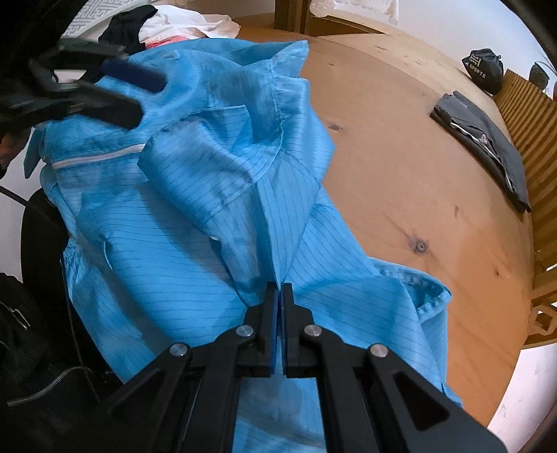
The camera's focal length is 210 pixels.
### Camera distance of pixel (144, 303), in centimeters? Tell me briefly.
Around 10.4 cm.

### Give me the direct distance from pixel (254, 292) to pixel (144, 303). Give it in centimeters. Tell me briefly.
Roughly 6.7 cm.

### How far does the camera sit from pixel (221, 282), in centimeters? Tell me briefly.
12.3 cm, roughly.

